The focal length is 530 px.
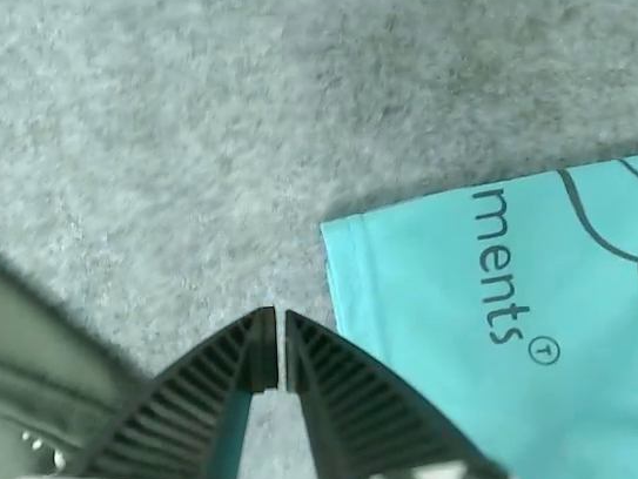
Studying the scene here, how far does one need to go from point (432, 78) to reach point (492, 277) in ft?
0.28

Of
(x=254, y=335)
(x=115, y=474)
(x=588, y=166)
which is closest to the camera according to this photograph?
(x=115, y=474)

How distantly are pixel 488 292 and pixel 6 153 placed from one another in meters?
0.21

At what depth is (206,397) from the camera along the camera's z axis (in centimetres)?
9.8

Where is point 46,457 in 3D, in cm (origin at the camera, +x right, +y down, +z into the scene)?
(-10.4, 8.3, 20.2)

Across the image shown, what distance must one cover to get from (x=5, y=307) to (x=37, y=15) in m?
0.12

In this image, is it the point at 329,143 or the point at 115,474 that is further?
the point at 329,143

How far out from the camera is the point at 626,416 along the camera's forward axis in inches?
8.70

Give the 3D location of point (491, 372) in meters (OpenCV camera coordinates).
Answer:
(0.071, 0.055, 0.223)

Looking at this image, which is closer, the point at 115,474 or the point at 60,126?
the point at 115,474

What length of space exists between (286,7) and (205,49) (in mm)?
37

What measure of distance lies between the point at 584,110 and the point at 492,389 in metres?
0.12

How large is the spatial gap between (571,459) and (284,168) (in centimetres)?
17.1

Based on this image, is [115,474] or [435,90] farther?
[435,90]

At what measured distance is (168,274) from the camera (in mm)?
233

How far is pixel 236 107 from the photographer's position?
22.1cm

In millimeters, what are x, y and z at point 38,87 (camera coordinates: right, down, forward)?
(-118, -64, 222)

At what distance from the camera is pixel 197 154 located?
0.737 feet

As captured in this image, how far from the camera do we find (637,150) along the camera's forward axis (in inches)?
8.68

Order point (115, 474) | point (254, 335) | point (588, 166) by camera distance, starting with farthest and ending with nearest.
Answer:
point (588, 166), point (254, 335), point (115, 474)

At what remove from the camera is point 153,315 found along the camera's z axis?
0.773 ft

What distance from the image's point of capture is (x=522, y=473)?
22.7 centimetres

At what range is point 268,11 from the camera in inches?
8.46
